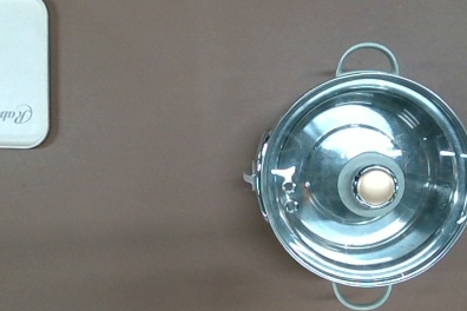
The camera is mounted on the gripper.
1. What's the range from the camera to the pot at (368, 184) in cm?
45.8 cm
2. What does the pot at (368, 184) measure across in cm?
23.9 cm
